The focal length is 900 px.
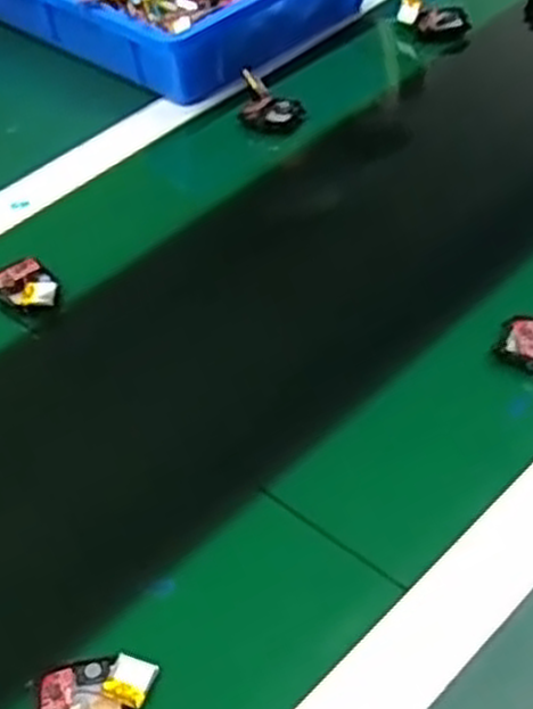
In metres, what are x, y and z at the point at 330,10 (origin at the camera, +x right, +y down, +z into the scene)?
(0.055, -0.296, 0.828)

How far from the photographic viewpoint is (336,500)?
0.53 m

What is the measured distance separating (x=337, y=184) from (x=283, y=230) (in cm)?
12.6

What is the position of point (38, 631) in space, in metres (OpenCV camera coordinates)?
(-0.230, 0.278, 0.867)

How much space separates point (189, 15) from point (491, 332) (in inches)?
15.15

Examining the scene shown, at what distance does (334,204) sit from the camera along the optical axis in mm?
1577

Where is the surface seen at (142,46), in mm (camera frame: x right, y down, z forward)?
(-97, -237, 728)

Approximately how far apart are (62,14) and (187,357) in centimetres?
31.9

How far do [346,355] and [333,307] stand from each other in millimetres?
89

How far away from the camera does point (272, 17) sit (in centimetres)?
79.0

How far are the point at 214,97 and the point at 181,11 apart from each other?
72mm

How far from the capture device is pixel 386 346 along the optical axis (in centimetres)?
159.6

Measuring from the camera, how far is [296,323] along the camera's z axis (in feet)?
5.44

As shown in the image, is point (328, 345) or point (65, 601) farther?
point (328, 345)

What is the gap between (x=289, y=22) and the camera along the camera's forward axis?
2.656 feet

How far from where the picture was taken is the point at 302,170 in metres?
1.58

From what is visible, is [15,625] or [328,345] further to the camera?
[328,345]

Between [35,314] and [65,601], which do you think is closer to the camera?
[35,314]

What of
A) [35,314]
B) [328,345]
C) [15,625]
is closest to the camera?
[35,314]

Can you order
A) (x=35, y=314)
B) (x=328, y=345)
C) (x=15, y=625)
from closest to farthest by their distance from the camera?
(x=35, y=314), (x=15, y=625), (x=328, y=345)

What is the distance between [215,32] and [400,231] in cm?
86.6

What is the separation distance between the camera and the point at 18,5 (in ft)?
2.80

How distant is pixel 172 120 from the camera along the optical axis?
2.485 feet
